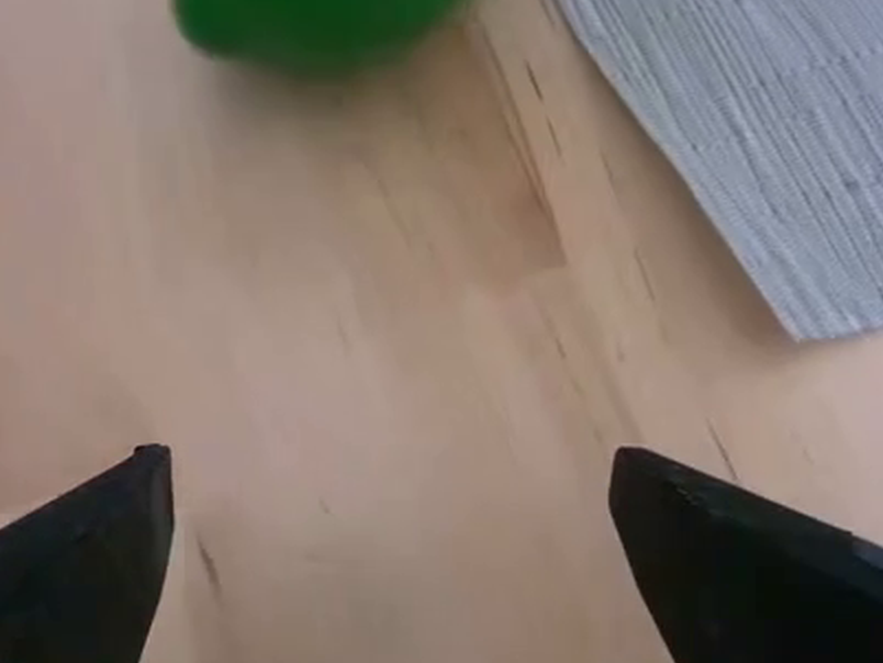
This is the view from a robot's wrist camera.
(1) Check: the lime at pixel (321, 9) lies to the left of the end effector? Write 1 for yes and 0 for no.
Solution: 1
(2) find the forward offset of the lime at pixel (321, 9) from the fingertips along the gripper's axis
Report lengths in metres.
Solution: 0.057 m.
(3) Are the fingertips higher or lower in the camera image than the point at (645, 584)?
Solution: Higher.
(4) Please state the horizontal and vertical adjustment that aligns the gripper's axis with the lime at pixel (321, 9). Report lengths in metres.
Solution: Left 0.014 m, then up 0.069 m.
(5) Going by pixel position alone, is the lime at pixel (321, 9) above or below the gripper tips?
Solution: Above.
